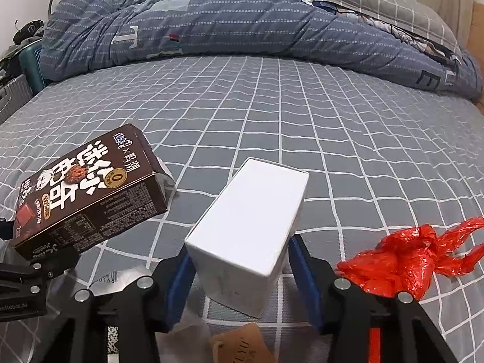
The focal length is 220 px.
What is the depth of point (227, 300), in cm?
12.3
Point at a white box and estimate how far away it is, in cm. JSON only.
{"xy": [237, 243], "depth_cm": 9.4}
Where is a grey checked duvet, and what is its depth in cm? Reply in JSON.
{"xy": [393, 157], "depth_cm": 25.7}
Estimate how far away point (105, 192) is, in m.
0.143
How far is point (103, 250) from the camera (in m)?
0.156
